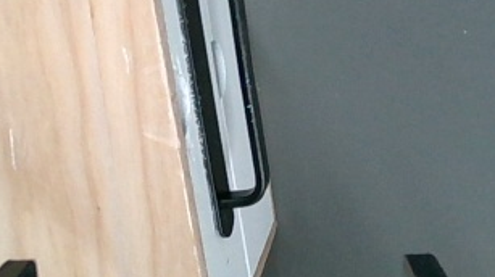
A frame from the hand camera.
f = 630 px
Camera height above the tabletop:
51.9 centimeters
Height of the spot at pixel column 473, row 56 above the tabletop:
0.0 centimeters
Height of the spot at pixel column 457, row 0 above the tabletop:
0.0 centimeters
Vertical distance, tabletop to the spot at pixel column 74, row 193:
21.4 centimeters
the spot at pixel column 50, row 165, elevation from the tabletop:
21.4 centimeters
